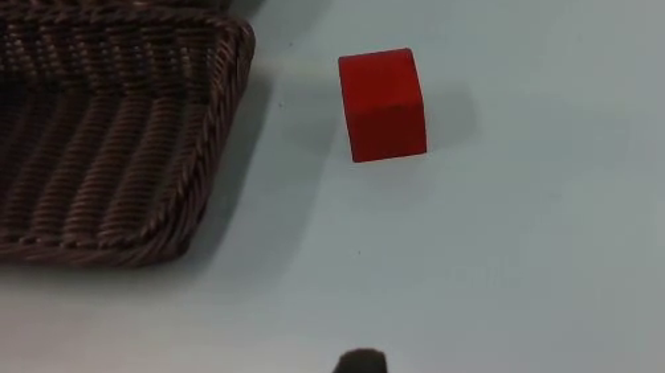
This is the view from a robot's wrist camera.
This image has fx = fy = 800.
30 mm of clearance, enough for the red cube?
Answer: no
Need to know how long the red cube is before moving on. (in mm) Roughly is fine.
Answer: 67 mm
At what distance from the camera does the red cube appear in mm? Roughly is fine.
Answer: 477 mm
